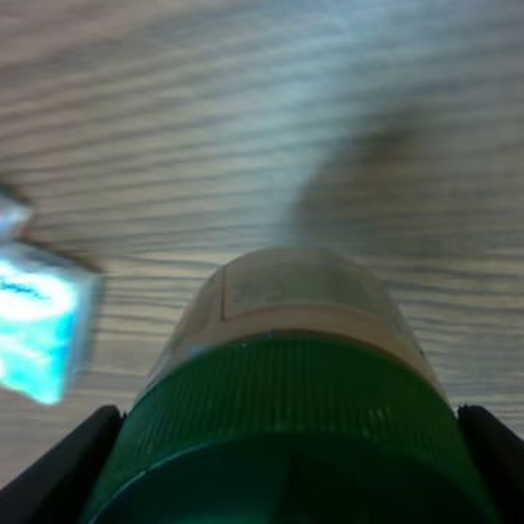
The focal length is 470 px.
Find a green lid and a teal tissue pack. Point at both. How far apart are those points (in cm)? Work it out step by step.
Green lid: pixel (294, 430), depth ≈ 6.1 cm
Teal tissue pack: pixel (35, 290), depth ≈ 22.8 cm
Gap across the image ≈ 12.9 cm
Depth gap = 22.8 − 6.1 = 16.7 cm
Distance = √(gap across the image² + depth gap²) = √(12.9² + 16.7²) = 21.1 cm
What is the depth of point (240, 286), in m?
0.101
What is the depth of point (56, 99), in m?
0.225
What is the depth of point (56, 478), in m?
0.066
